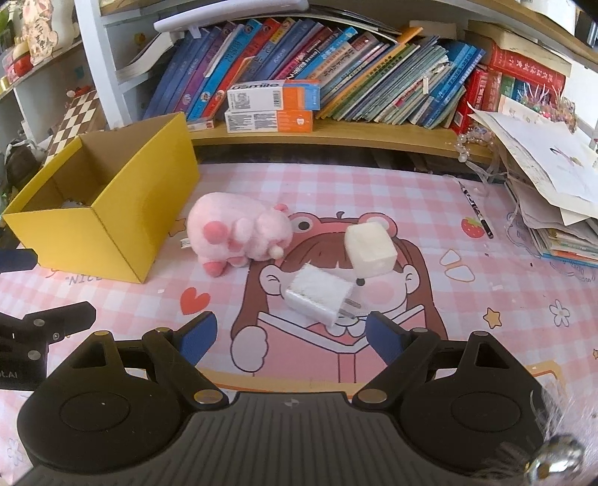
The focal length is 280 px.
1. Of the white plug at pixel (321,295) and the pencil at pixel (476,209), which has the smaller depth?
the white plug
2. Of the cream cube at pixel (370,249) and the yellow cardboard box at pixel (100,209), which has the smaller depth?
the yellow cardboard box
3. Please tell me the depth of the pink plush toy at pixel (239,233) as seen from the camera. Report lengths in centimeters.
approximately 25.5 centimeters
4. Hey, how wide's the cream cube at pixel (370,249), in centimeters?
approximately 5.0 centimeters
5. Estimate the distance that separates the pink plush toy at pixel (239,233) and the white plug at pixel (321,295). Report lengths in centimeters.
approximately 9.4 centimeters
